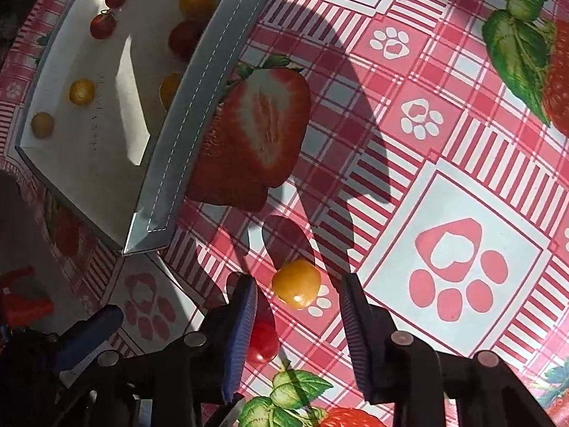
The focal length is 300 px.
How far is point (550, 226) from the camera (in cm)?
9.9
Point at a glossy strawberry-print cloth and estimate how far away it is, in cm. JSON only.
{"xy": [460, 50], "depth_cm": 11.2}
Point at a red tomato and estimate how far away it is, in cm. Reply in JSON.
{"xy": [265, 343], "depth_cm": 12.8}
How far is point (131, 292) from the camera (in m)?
0.17
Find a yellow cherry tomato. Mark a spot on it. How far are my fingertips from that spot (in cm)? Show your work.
Where the fingertips would meet: at (299, 290), depth ≈ 12.9 cm
Yellow cherry tomato: at (297, 280), depth ≈ 12.4 cm
Forward = object depth − fingertip depth = 12.4 − 12.9 = -0.5 cm
Right of the fingertips ≈ -0.1 cm
Down from the fingertips ≈ -0.6 cm
Distance = √(forward² + right² + down²) = √((-0.5)² + (-0.1)² + (-0.6)²) = 0.8 cm
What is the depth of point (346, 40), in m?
0.13
